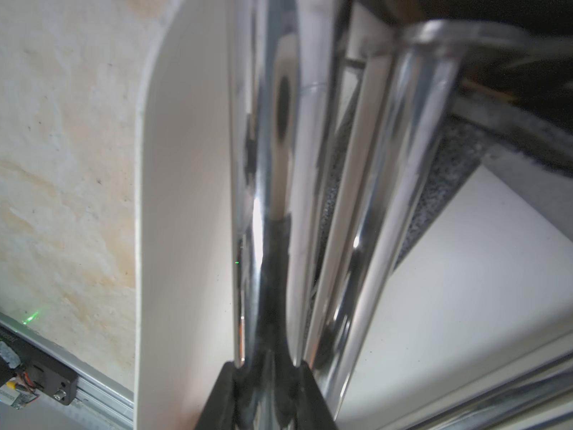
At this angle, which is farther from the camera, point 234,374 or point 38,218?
point 38,218

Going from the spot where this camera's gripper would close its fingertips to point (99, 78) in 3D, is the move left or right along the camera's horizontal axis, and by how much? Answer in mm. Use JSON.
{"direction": "left", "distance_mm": 109}

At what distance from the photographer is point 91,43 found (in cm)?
13.6

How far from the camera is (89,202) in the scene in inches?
7.11

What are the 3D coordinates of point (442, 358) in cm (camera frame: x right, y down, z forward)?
(10.1, 8.7, 16.2)

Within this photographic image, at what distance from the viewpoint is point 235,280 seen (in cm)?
9.6

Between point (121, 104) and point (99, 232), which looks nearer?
point (121, 104)

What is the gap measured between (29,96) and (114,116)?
0.068 metres

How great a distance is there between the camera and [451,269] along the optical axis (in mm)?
135

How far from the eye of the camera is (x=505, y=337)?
0.146 m

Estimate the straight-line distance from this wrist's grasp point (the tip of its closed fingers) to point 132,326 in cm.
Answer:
21.1

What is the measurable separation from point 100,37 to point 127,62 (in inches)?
0.76

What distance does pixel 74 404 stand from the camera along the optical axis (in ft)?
1.009

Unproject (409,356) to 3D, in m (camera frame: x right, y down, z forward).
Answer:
(0.082, 0.090, 0.167)

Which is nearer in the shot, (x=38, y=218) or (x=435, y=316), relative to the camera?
(x=435, y=316)

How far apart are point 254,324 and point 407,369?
0.146m

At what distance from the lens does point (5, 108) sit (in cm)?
16.2

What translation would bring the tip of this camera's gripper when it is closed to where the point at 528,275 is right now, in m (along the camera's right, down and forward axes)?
(0.127, -0.026, 0.037)

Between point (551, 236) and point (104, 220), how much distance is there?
0.920 ft

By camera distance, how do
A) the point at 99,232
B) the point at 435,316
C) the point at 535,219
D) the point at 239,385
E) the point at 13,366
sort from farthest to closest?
the point at 13,366 → the point at 99,232 → the point at 435,316 → the point at 535,219 → the point at 239,385

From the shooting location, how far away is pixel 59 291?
0.232m

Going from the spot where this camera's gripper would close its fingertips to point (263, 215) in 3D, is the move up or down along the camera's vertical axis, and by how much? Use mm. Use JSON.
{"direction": "up", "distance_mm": 54}

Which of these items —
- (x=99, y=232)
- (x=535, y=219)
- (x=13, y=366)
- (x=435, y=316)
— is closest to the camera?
(x=535, y=219)

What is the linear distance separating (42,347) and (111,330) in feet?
0.443

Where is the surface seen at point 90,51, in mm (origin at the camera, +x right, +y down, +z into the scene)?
(-118, -91, 138)

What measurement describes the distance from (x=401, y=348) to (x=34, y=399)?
0.499 m

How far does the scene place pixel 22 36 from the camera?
0.463 ft
